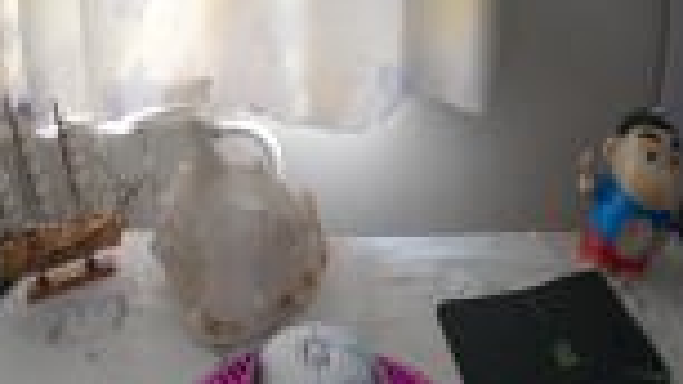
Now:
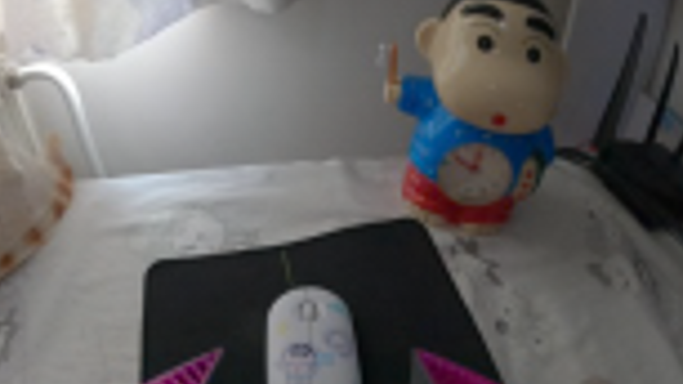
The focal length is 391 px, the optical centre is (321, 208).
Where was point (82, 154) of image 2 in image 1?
hidden
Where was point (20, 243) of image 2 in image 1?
[297, 286]
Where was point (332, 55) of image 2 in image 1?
[496, 149]
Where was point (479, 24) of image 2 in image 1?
[647, 144]
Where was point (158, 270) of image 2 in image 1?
[446, 309]
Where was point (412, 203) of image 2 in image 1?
[591, 260]
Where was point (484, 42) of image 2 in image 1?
[650, 155]
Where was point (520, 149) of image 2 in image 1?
[658, 221]
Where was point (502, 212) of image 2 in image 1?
[640, 264]
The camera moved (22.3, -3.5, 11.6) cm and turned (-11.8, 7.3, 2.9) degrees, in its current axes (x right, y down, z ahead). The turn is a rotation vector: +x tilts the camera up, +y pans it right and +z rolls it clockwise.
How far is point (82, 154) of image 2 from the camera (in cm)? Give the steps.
Match in image 1: hidden, so can't triangulate
Depth by eye ≈ 58.4 cm
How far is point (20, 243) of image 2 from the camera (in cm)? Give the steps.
Match in image 1: (297, 286)
Lens distortion: too large to triangulate
Depth by eye ≈ 29.8 cm
